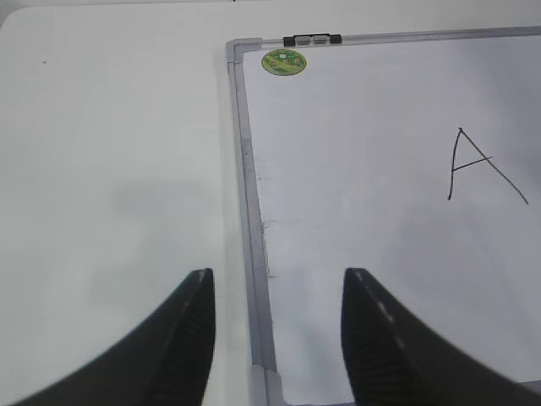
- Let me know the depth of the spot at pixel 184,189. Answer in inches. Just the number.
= 14.9
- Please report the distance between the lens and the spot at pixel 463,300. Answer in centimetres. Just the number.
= 31.4
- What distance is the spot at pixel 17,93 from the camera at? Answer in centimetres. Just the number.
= 45.5
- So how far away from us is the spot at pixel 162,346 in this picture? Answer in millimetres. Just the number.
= 78
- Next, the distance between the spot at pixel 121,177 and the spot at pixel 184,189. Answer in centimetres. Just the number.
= 6.1
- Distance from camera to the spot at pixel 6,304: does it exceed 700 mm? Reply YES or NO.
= NO.
